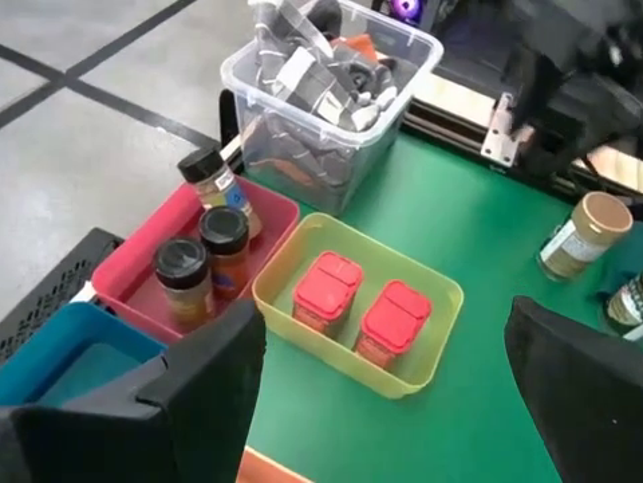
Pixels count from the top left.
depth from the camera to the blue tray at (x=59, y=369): 39.9 cm
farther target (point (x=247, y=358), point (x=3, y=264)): Point (x=3, y=264)
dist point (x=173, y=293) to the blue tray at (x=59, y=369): 13.1 cm
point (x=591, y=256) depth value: 48.8 cm
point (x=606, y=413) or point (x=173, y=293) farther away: Point (x=173, y=293)
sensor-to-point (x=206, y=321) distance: 43.3 cm
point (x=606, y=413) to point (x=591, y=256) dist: 49.9 cm
